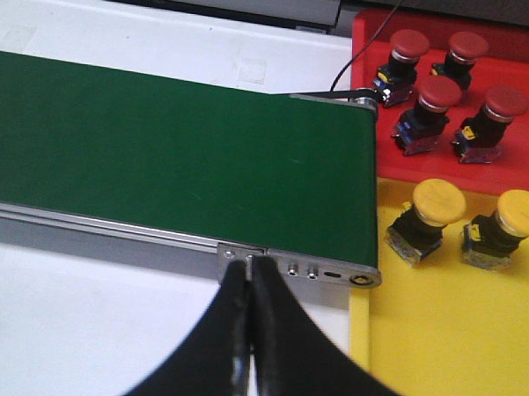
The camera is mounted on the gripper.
Checking alignment with the yellow tray seen at [444, 327]: does the arm go left or right?
Answer: right
quick one: wrist camera frame, up or down for the fingers to point at the yellow tray seen at [444, 327]
Answer: down
to reach the yellow button seen at [440, 204] do the jaws go right? Yes or no?
Answer: yes
Distance of the yellow tray seen at [444, 327] from the lens?
Answer: 33.5 centimeters
